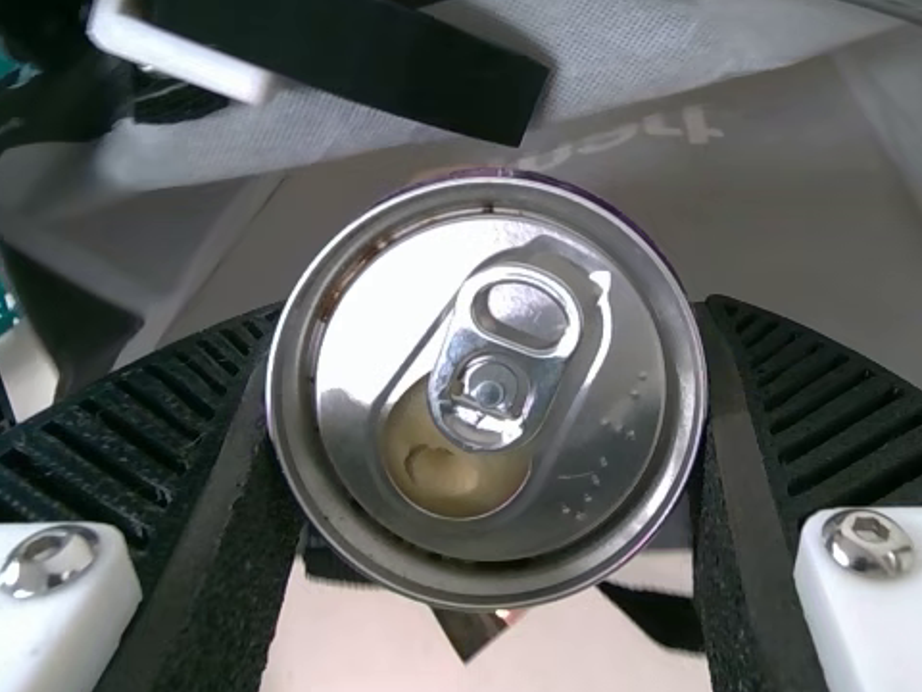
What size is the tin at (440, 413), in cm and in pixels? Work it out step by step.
Physical span: about 5.3 cm
Edge pixels: (291, 483), (687, 300)
Span in the image = sqrt((687 - 291)^2 + (483 - 300)^2) = 436 px
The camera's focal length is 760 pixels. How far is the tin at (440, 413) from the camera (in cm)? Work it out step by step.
Depth = focal length * physical span / span in the image = 760 * 5.3 / 436 = 9.2 cm
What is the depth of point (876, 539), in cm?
6.5
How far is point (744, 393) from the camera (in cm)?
9.3
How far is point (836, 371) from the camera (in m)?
0.095
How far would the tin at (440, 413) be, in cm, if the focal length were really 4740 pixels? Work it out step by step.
Depth = focal length * physical span / span in the image = 4740 * 5.3 / 436 = 57.6 cm
